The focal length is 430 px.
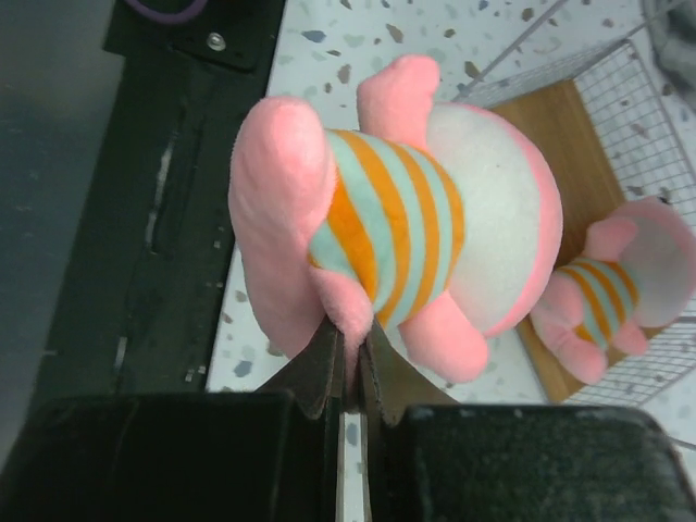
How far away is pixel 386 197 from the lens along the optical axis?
0.456 feet

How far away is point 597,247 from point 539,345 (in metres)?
0.108

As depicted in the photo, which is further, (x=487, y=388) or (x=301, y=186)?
(x=487, y=388)

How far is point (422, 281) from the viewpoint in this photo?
0.503ft

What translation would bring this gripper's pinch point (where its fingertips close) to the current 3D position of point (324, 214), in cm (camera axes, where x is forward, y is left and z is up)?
(-2.4, 0.8, 3.3)

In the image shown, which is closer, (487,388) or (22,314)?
(22,314)

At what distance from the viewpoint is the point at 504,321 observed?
179 millimetres

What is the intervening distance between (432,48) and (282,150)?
38.1 centimetres

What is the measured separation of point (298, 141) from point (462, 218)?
0.256ft

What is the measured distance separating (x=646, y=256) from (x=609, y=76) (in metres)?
0.256

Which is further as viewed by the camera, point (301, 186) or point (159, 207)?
point (159, 207)

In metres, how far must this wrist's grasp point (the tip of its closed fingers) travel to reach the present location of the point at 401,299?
0.018

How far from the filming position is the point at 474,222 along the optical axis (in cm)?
16.8

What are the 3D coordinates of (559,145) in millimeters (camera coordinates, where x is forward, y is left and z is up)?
(443, -212, 128)

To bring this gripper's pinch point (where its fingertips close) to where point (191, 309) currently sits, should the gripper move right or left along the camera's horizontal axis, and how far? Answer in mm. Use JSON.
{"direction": "left", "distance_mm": 128}

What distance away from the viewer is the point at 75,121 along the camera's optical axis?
32.4 centimetres

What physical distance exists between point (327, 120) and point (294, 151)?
0.293 meters

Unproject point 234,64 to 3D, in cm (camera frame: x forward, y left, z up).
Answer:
(36.0, 10.4, 17.2)

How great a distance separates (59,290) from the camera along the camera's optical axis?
0.308 meters

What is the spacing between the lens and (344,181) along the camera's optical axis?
131 millimetres

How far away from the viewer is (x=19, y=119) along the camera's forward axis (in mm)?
314

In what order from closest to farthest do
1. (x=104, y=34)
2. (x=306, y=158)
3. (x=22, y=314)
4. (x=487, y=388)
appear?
1. (x=306, y=158)
2. (x=22, y=314)
3. (x=104, y=34)
4. (x=487, y=388)

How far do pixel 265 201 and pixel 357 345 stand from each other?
0.047 meters

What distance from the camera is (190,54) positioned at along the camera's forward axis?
35.2cm

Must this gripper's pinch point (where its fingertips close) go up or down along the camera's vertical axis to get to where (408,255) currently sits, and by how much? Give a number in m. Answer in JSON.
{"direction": "up", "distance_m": 0.022}

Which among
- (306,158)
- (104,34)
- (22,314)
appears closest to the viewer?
(306,158)

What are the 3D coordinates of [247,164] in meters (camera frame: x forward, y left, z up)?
(0.118, 0.030, 0.028)
